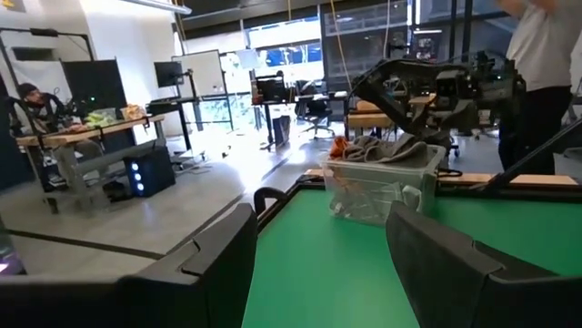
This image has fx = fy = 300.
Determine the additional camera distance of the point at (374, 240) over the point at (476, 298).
569 mm
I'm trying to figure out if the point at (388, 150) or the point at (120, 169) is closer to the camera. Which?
The point at (388, 150)
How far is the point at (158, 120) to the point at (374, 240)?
3714 mm
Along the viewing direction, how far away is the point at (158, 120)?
3736 mm
